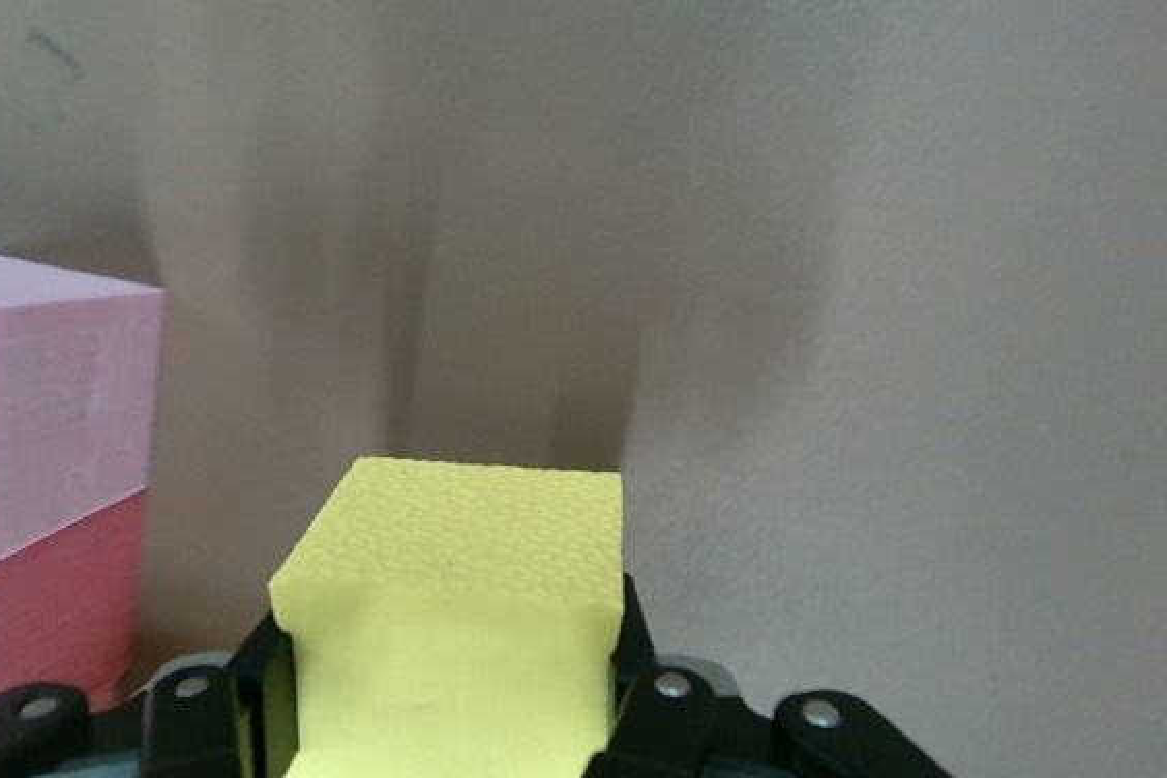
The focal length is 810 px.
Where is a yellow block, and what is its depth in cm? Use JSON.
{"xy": [447, 599], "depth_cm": 12.7}
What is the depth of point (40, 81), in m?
0.221
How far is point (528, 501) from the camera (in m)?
0.154
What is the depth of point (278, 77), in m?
0.208
